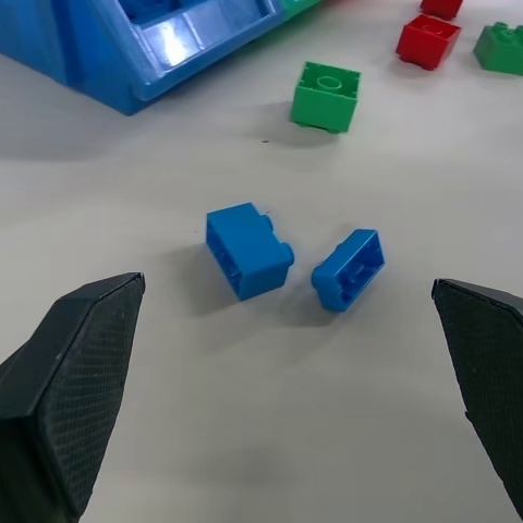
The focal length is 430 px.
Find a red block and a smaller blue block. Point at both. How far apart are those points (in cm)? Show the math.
Red block: at (427, 40), depth: about 29.1 cm
Smaller blue block: at (342, 277), depth: about 15.7 cm
Gap in the image plane: about 17.9 cm
Depth gap = 29.1 - 15.7 = 13.4 cm
Total distance = sqrt(gap in the image plane^2 + depth gap^2) = sqrt(17.9^2 + 13.4^2) = 22.4 cm
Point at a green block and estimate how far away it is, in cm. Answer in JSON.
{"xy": [505, 49], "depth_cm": 29.5}
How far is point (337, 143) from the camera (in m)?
0.23
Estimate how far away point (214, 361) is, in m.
0.14
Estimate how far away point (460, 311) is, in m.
0.09
